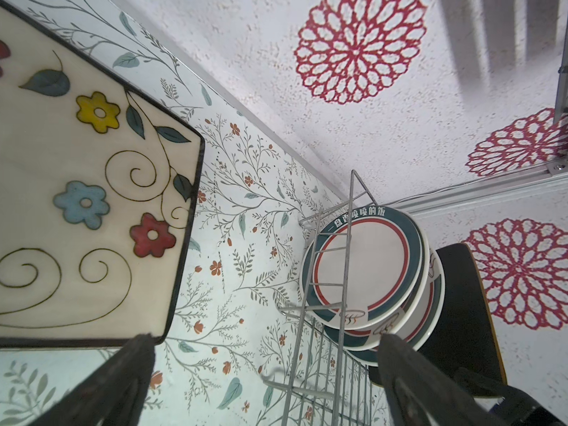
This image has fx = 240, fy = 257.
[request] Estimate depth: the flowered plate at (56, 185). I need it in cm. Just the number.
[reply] 17
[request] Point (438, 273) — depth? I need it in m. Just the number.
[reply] 0.31
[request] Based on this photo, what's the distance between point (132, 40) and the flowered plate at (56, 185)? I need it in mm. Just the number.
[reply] 184
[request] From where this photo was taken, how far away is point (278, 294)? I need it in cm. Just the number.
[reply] 35
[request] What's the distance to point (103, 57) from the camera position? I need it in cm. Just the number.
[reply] 23
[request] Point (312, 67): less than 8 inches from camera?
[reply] No.
